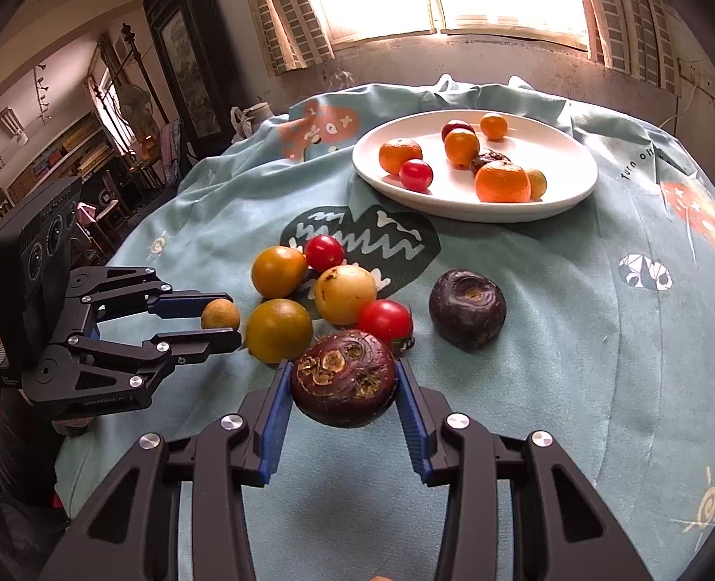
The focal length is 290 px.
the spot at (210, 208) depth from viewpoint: 0.344 metres
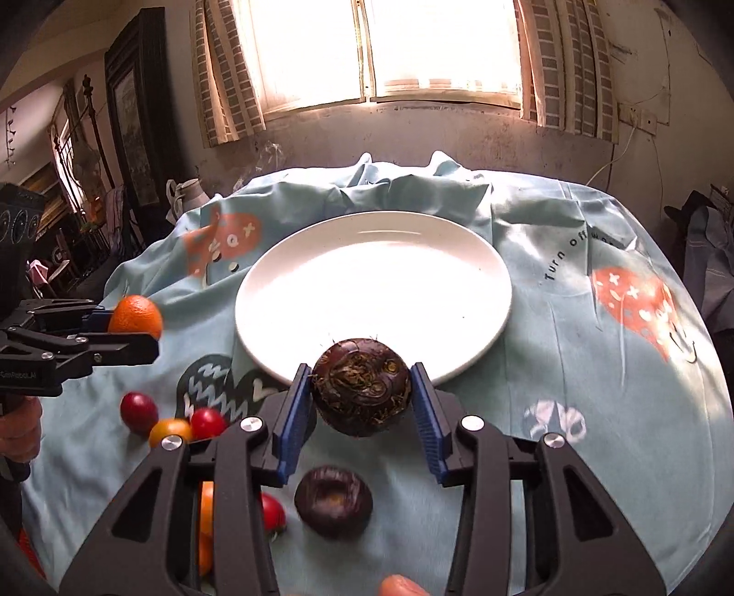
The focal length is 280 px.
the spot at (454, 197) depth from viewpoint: 0.343 metres
